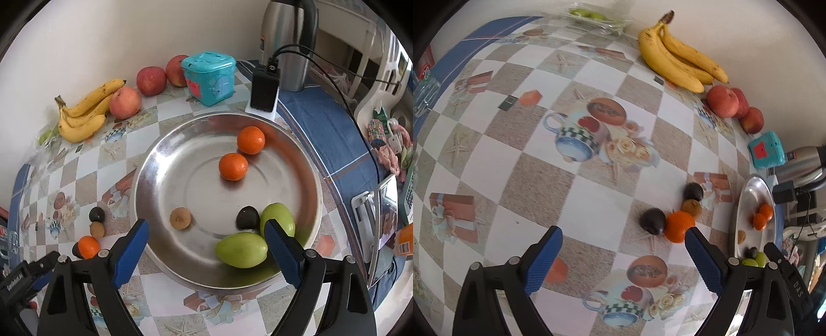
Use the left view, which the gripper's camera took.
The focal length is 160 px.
Please estimate how far the dark plum seen at (247, 218) lies from the steel plate seen at (165, 154). Tell me briefly.
Roughly 140 millimeters in a straight line.
Please estimate how far the brown kiwi seen at (180, 218) lies from the black charger seen at (264, 89). Tell me briefly.
Roughly 201 millimeters in a straight line.
Please estimate how far pixel (124, 116) lies from the teal box seen at (209, 77). Tell me briefly.
Roughly 187 millimeters in a straight line.
Please estimate how far pixel (307, 231) lies from pixel (100, 115). Tell me briefly.
Roughly 426 millimeters in a straight line.
Please estimate how far pixel (176, 285) lies from pixel (247, 207). Tell me briefly.
Roughly 126 millimeters in a straight line.
Please estimate how far pixel (284, 247) lies from pixel (270, 268). Tell me briefly.
Roughly 85 millimeters in a straight line.
